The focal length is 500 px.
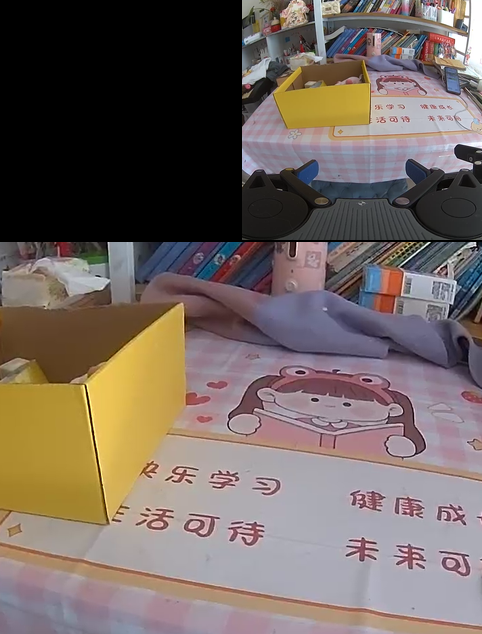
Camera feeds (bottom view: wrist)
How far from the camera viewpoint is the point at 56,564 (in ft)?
1.120

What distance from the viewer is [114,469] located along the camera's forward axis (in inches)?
14.97

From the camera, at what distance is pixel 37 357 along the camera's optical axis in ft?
1.822

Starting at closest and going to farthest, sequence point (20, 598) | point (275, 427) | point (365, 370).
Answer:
point (20, 598) → point (275, 427) → point (365, 370)

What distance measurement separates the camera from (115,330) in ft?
1.715

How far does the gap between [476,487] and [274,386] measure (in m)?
0.271

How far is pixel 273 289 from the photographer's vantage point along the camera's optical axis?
2.641ft

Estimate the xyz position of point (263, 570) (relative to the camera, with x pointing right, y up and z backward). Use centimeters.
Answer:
(1.6, -9.1, -34.2)

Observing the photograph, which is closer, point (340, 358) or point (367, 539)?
point (367, 539)

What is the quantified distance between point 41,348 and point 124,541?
29.7cm

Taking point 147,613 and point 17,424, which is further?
point 17,424

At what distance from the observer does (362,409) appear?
566 millimetres

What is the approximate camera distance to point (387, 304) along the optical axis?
765 millimetres

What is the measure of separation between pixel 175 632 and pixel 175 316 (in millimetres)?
306

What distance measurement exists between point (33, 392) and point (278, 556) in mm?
208

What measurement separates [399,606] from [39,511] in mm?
286

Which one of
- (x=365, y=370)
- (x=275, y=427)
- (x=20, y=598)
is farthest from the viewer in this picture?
(x=365, y=370)

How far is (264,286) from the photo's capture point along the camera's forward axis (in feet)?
2.852

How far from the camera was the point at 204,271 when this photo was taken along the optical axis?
0.886m

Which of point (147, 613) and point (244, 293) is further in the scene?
point (244, 293)

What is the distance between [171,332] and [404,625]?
334mm

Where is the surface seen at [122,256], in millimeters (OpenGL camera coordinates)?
(-204, 319, -825)

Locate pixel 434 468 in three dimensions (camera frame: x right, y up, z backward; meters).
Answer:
(0.186, -0.026, -0.462)
